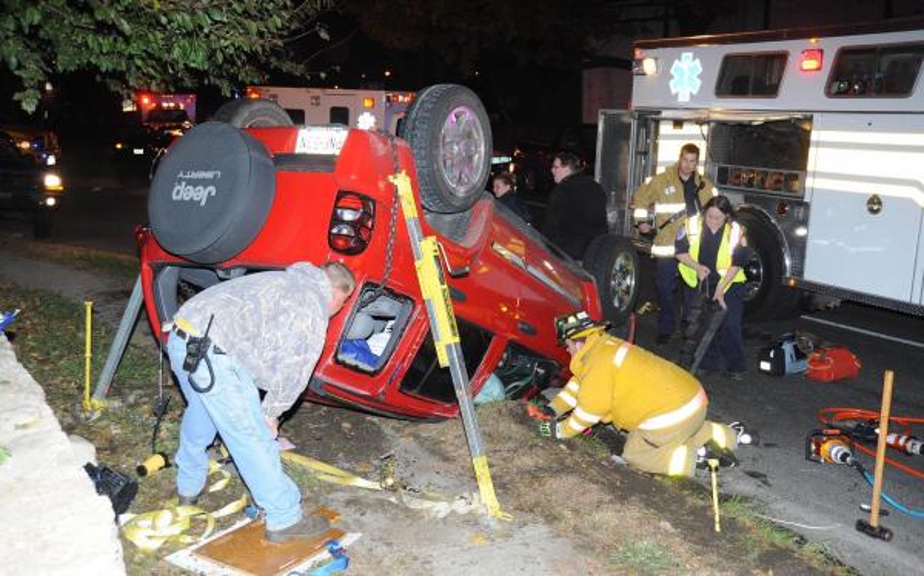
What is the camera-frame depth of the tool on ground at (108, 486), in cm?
402.3
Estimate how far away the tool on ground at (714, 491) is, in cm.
444.5
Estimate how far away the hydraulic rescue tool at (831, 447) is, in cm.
574.6
